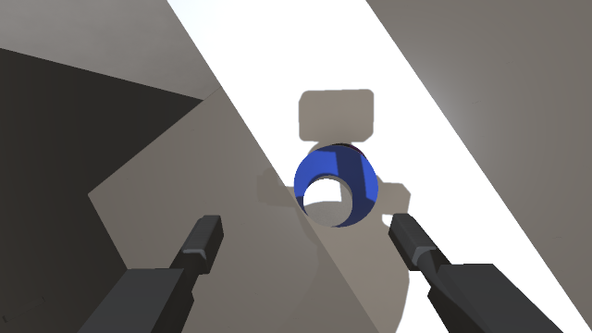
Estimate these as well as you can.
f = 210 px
Need to know how much deeper pixel (86, 162) is than the bottle near (332, 192). Report lengths in mm. Leave out the unit. Answer: 1329
Which of pixel (77, 99) and pixel (215, 55) is at the greater distance from the camera? Answer: pixel (77, 99)
What's the camera's distance to pixel (582, 240) (mm)? Leave out the unit. Answer: 209
Guess how far pixel (297, 215) is from the lens. Report lengths in mm. Leave out the unit. Answer: 287
Who is nearer to the camera, pixel (203, 139) or pixel (371, 239)? Answer: pixel (371, 239)
How far apart are the bottle near (332, 192) and pixel (203, 139) in real space, point to point (mm)? Leave out the unit. Answer: 251
